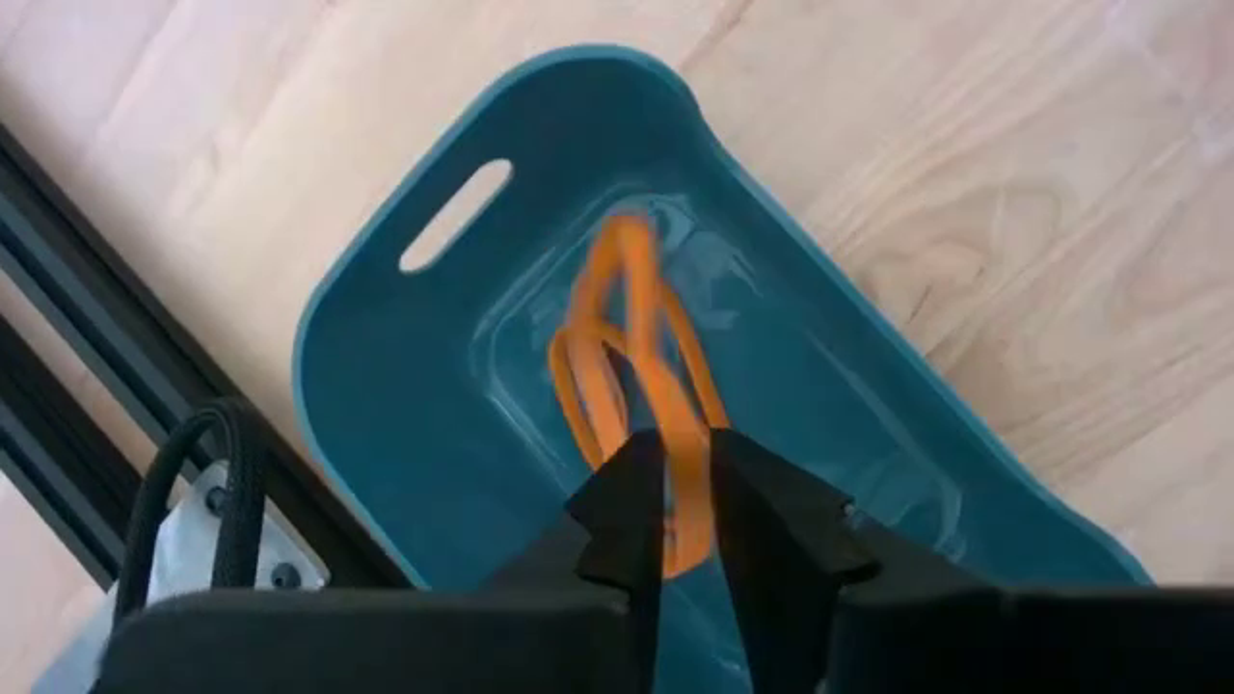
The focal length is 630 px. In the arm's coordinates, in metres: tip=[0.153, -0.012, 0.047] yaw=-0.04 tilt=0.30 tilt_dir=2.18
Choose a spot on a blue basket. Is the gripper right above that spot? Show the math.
Blue basket: pixel (430, 415)
Spot straight below the gripper: (679, 461)
Gap right in the image ≈ -0.066 m
Gap up in the image ≈ -0.002 m
Image right, in the arm's axes = (cos(yaw), sin(yaw)) = (cos(-0.04), sin(-0.04)) = (0.999, -0.040)
Image up, in the arm's axes = (-sin(yaw), cos(yaw)) = (0.040, 0.999)
Move = gap right × image right + gap up × image up = -0.066 × (0.999, -0.040) + (-0.002) × (0.040, 0.999) = (-0.066, 0.001) m
New position = tip + move = (0.153, -0.012) + (-0.066, 0.001) = (0.087, -0.011) m
Distance to move = √((-0.066)² + 0.001²) = 0.066 m
Lined up (within 0.02 m)? 0.066 ≥ 0.02, so no
